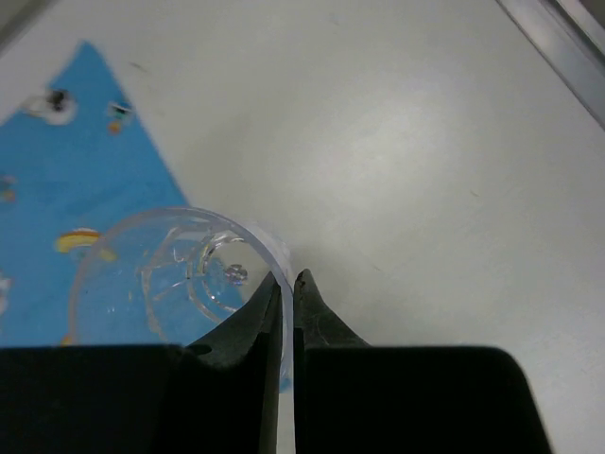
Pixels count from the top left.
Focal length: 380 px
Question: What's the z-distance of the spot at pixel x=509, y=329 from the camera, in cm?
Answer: 26.3 cm or so.

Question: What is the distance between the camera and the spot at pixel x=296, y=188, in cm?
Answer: That's 30.8 cm.

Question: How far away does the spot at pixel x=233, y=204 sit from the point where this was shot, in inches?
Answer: Around 12.6 in.

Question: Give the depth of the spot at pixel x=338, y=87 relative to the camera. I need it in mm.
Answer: 305 mm from the camera.

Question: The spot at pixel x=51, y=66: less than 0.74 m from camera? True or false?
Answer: true

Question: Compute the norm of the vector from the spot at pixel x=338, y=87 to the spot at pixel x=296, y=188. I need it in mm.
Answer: approx 90 mm

